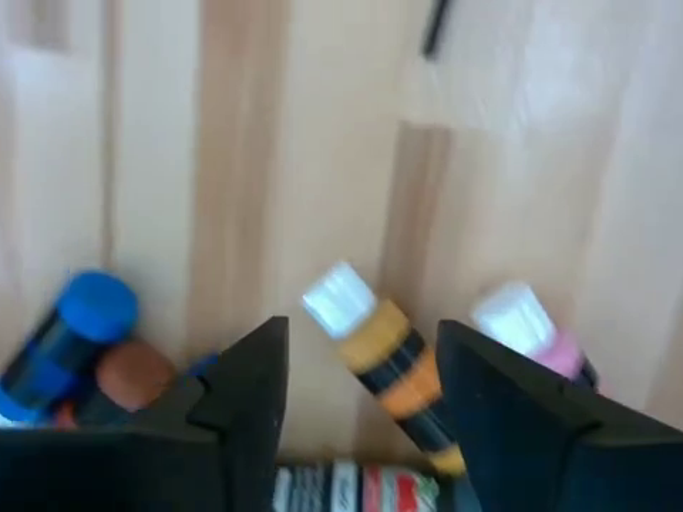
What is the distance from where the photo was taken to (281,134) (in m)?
0.20

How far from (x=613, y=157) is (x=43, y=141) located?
250mm

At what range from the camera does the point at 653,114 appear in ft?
0.62

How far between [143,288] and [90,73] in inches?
3.93

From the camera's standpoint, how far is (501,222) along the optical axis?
203mm

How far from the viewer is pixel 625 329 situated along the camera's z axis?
8.26 inches

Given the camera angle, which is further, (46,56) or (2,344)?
(2,344)

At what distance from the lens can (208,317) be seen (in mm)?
222

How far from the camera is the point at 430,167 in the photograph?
19.9 cm

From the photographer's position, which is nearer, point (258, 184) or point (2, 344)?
point (258, 184)

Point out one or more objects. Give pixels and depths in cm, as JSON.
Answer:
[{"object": "orange bottle", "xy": [387, 361], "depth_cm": 19.2}]

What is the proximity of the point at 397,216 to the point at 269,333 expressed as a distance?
12.2 cm

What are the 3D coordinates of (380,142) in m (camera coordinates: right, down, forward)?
(0.016, -0.048, 0.198)

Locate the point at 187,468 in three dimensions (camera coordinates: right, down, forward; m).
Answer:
(-0.016, 0.022, 0.047)

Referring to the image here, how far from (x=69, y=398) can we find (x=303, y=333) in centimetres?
11.5

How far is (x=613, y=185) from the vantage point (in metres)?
0.20

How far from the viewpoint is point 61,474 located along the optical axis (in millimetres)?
35
